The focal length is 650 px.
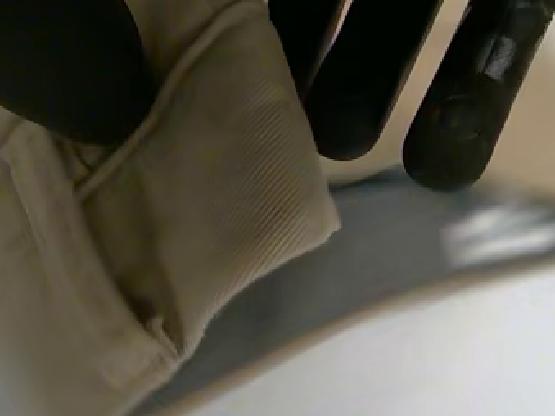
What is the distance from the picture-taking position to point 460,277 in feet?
0.84

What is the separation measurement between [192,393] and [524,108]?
0.26m

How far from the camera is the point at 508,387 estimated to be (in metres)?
0.24

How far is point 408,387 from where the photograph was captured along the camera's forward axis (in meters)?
0.22

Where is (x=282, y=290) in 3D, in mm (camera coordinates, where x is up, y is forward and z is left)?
(-26, 205, -1)

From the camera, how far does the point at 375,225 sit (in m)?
0.24

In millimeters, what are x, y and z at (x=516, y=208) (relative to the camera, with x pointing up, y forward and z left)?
(0, 303, -110)

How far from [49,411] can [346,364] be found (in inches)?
3.67

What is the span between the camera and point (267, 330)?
0.20 meters

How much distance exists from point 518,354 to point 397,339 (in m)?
0.06

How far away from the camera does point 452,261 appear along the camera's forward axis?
259 mm

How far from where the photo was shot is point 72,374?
0.16 m

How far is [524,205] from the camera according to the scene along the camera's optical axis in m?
0.31

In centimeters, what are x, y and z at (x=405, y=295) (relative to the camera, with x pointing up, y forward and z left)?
(-3.1, 23.5, -4.5)

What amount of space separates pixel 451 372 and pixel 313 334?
0.06m

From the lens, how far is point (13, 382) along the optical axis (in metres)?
0.15
